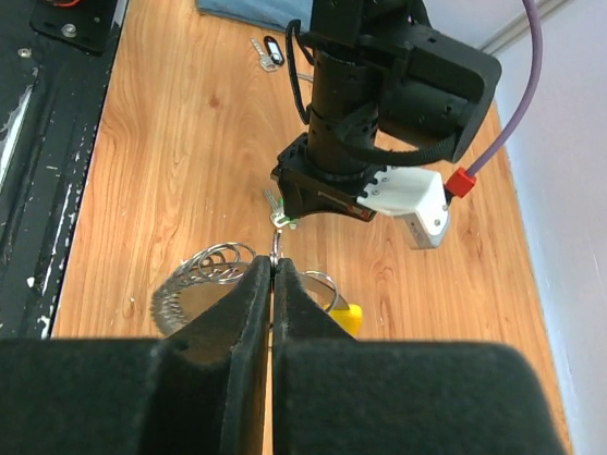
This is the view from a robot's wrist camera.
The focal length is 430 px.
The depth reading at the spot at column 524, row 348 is 26 inches.
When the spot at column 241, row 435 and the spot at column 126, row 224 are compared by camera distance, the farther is the spot at column 126, row 224.
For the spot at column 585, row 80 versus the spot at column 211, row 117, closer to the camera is the spot at column 211, row 117.
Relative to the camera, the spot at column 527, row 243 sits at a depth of 30 inches.
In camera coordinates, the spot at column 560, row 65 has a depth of 31 inches.
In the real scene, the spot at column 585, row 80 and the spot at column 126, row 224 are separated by 32 inches, point to point.
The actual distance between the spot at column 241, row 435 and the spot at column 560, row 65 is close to 37 inches.
